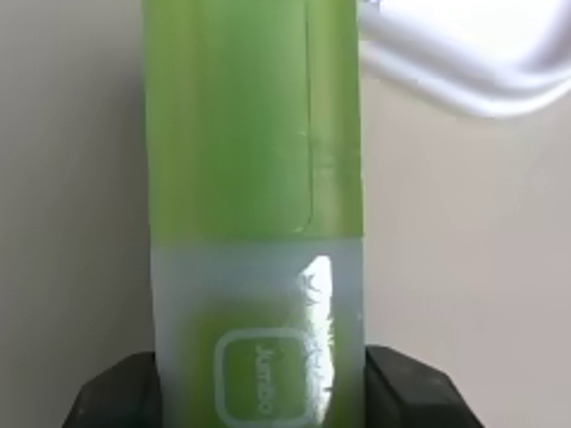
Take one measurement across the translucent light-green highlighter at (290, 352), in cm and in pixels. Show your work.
Actual size ≈ 2.4 cm
Edges: (159, 356), (365, 350)
Size in pixels = √((365 − 159)² + (356 − 350)²) = 206 px
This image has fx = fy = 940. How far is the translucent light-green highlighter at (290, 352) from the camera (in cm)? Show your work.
Depth = focal length × actual size ÷ size in pixels = 940 × 2.4 ÷ 206 = 11.0 cm
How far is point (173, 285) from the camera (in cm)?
10.9
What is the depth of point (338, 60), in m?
0.107
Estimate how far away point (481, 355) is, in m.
0.174
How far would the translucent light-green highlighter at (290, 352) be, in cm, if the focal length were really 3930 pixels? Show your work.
Depth = focal length × actual size ÷ size in pixels = 3930 × 2.4 ÷ 206 = 45.8 cm
